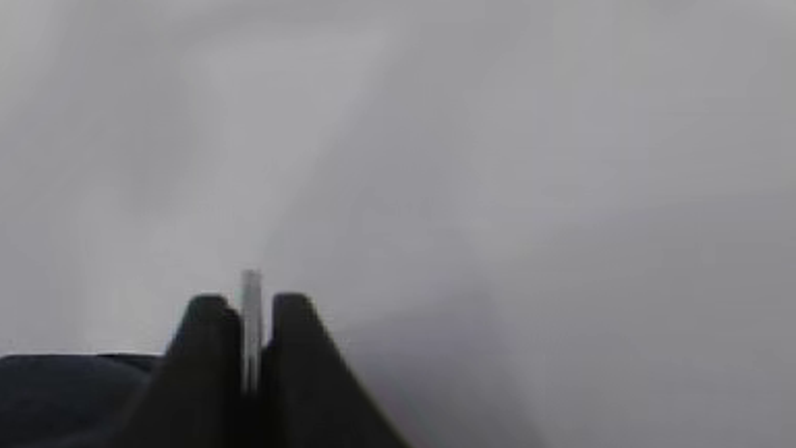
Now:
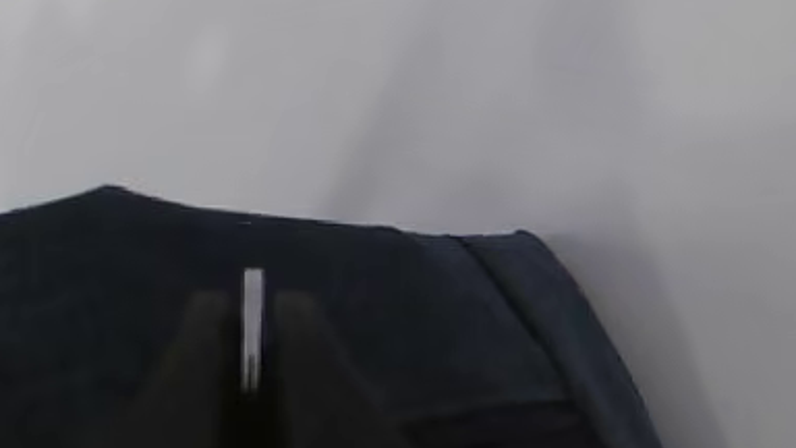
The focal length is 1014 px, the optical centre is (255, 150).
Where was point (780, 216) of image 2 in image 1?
[691, 269]
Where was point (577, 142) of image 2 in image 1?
[475, 179]
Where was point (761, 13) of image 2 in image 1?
[672, 49]
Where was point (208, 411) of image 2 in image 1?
on the gripper
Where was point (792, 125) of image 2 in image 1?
[704, 170]
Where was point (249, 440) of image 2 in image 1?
on the gripper
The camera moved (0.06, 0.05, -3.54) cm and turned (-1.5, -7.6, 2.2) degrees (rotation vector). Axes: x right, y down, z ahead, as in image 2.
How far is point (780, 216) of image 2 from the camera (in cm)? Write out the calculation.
In image 1: (691, 269)
Lens distortion: small
Without the rotation = (691, 269) rotated by (1.5, 7.6, -2.2) degrees = (864, 229)
Disparity in x = 864 − 780 = 84 px
Pixels from centre = 864 − 255 = 609 px
Depth = (focal length × move right − pixels from centre × move ahead) ÷ disparity = (1014 × 0.06 − 609 × (-3.54)) ÷ 84 = (60.84 − (-2155.86)) ÷ 84 = 2216.7 ÷ 84 = 26.4 cm
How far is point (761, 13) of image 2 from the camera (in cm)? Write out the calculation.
In image 1: (672, 49)
Lens distortion: small
Without the rotation = (672, 49) rotated by (1.5, 7.6, -2.2) degrees = (836, -5)
Disparity in x = 836 − 761 = 75 px
Pixels from centre = 836 − 255 = 581 px
Depth = (focal length × move right − pixels from centre × move ahead) ÷ disparity = (1014 × 0.06 − 581 × (-3.54)) ÷ 75 = (60.84 − (-2056.74)) ÷ 75 = 2117.58 ÷ 75 = 28.2 cm
